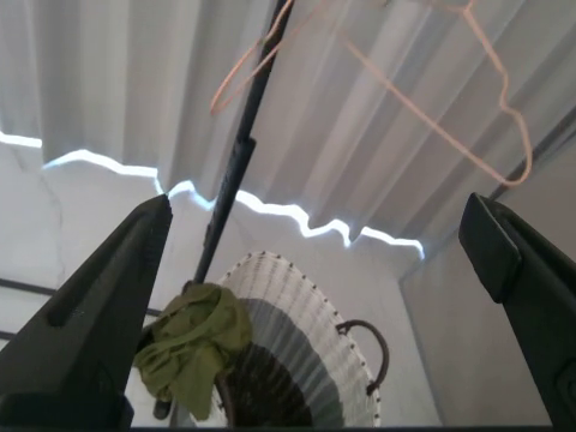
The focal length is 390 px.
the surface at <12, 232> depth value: 1.149 m
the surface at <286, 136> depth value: 1.350 m
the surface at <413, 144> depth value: 1.347 m
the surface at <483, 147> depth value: 1.367 m
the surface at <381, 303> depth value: 1.490 m
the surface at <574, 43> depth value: 1.113 m
